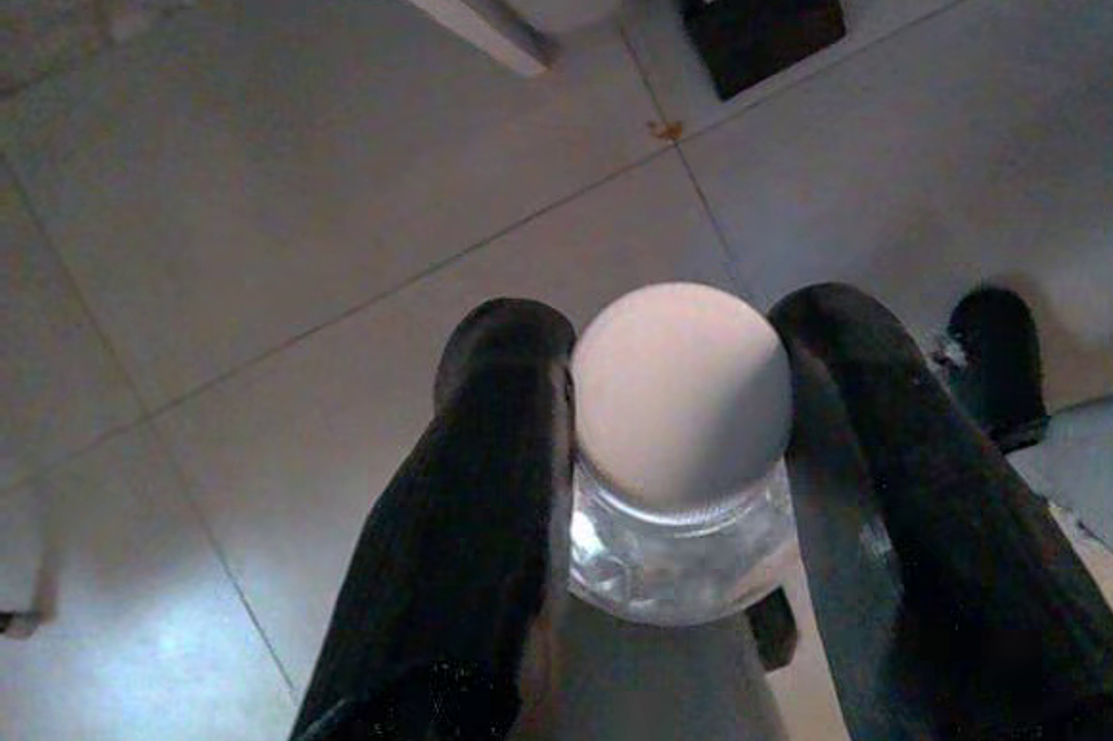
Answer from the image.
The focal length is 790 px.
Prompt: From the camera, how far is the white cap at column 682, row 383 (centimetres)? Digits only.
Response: 8.7

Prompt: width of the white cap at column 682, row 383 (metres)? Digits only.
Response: 0.024

